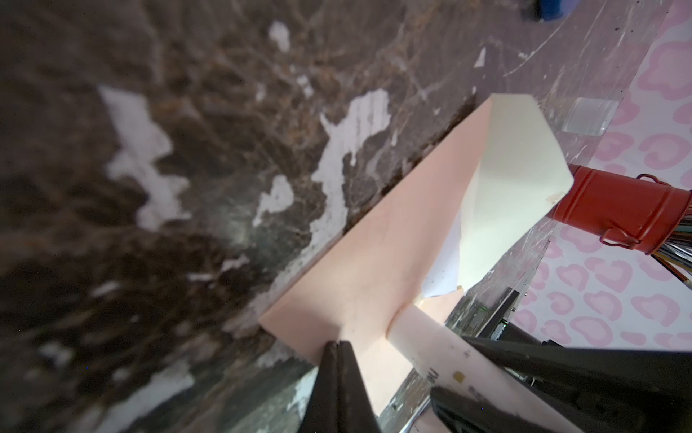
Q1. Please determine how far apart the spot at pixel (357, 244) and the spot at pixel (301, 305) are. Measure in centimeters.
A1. 2.5cm.

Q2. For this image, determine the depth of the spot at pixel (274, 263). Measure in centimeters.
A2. 6.2cm.

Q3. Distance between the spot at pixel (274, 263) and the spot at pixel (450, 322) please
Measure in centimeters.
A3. 21.0cm.

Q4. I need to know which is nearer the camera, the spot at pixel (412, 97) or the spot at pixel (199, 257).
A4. The spot at pixel (199, 257).

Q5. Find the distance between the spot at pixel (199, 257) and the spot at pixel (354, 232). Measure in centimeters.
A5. 4.4cm.

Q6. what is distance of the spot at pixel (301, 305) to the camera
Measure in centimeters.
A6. 7.4cm.

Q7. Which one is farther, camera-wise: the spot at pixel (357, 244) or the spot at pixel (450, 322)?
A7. The spot at pixel (450, 322).

